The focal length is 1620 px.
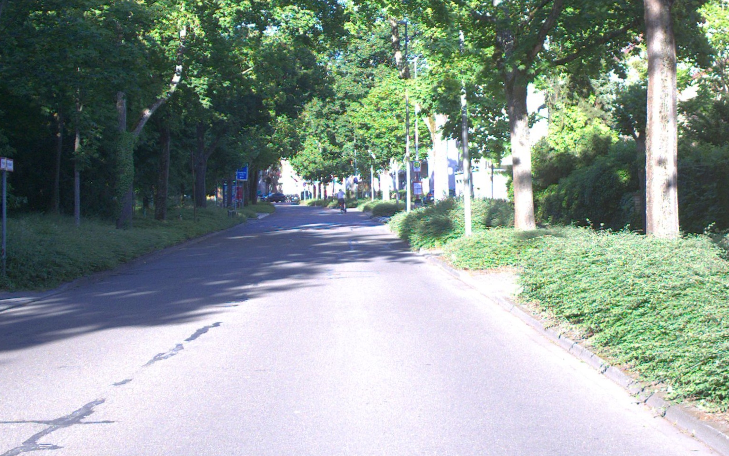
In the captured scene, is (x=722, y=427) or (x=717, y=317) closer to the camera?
(x=722, y=427)

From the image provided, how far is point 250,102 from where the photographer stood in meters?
75.9

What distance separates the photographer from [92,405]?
11.8 metres

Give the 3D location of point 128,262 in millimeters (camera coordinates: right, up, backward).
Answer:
(-5124, -745, -35212)

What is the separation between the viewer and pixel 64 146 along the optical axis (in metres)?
73.2

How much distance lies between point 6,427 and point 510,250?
19.4 meters

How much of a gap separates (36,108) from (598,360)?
4905cm

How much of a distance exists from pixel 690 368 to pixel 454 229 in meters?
29.8

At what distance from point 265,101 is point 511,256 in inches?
1890

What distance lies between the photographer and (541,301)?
66.8ft

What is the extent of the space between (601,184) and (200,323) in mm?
28458

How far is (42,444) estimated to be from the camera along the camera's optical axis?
10.0m

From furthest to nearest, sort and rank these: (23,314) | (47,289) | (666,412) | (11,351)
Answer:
1. (47,289)
2. (23,314)
3. (11,351)
4. (666,412)

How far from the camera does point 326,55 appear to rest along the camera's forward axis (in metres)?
77.7

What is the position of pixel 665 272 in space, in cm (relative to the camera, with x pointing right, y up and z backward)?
(258, -37, -1388)

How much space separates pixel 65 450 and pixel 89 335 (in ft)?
26.8

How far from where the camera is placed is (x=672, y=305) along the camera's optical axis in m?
13.1

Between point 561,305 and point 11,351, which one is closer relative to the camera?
point 11,351

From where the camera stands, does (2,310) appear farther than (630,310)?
Yes

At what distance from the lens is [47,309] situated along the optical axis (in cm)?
2281

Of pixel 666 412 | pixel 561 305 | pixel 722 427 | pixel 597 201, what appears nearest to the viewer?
pixel 722 427

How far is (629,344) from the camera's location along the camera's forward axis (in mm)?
14325

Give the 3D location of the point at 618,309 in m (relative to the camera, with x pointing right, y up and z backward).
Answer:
(2.29, -0.73, -14.64)
